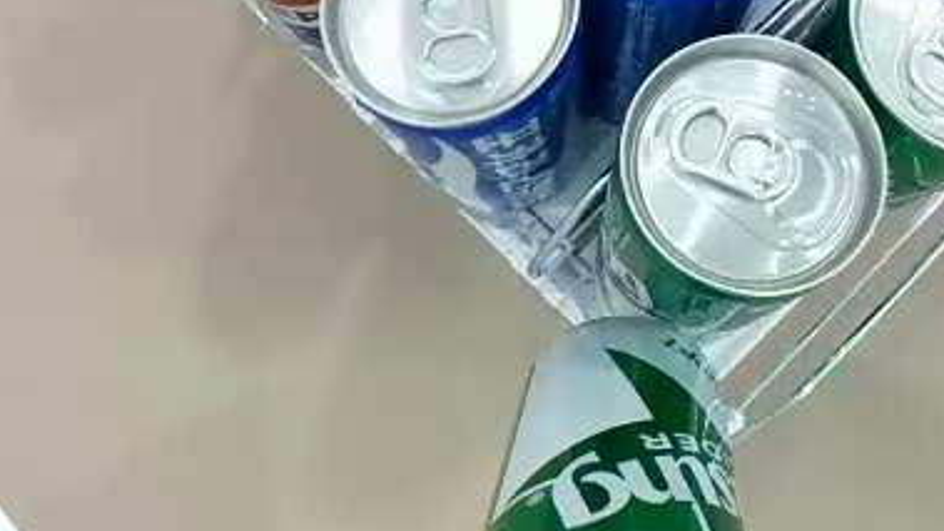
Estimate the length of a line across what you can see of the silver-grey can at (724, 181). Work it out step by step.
Physical size: about 5.1 cm
Endpoints: (619, 156), (878, 218)
Apparent size = sqrt((878 - 619)^2 + (218 - 156)^2) = 266 px
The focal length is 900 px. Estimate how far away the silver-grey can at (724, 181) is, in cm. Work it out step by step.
Distance from the camera = focal length * physical size / apparent size = 900 * 5.1 / 266 = 17.3 cm
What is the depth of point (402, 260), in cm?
30.9
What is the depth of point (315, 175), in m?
0.308
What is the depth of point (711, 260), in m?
0.165
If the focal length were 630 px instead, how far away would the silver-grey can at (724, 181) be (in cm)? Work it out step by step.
Distance from the camera = focal length * physical size / apparent size = 630 * 5.1 / 266 = 12.1 cm
